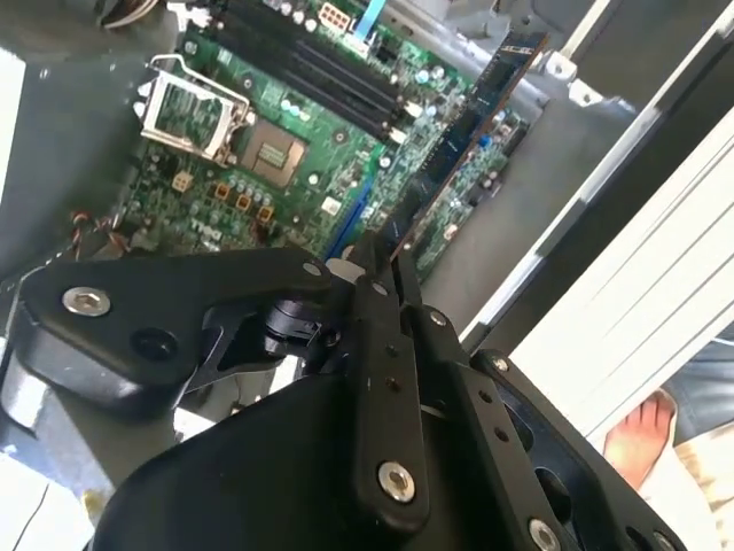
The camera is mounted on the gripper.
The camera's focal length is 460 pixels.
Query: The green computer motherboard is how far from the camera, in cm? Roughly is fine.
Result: ~36cm
